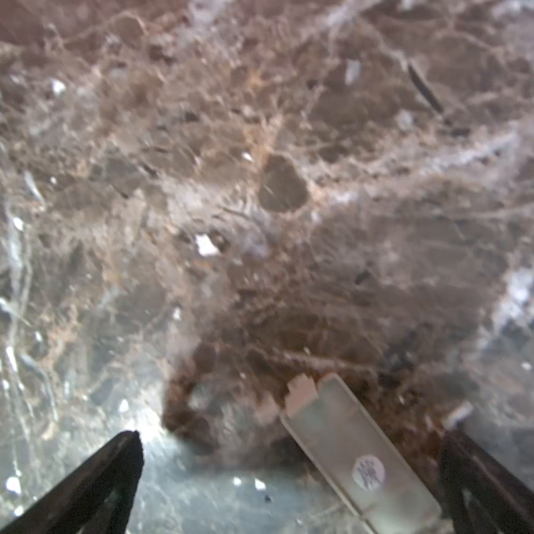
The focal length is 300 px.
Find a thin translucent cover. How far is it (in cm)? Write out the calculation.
Pixel: (359, 457)
Opposite edges: (329, 483), (387, 438)
Apparent span = sqrt((387 - 329)**2 + (483 - 438)**2) = 73 px
True span ~ 2.5 cm
Distance from the camera = focal length * true span / apparent span = 300 * 2.5 / 73 = 10.3 cm
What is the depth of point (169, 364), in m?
0.103
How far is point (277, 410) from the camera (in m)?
0.101
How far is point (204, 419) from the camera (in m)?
0.104
